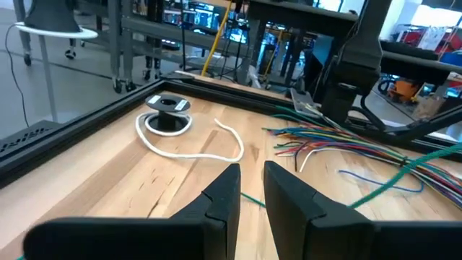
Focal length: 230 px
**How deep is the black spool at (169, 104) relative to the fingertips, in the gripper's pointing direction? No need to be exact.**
27 centimeters.

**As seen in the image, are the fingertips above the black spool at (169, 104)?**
No.

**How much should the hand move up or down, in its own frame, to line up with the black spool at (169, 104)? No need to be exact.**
Down 3 centimeters.

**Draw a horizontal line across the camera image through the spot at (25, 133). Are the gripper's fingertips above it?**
No.

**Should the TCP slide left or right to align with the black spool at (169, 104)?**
Left.

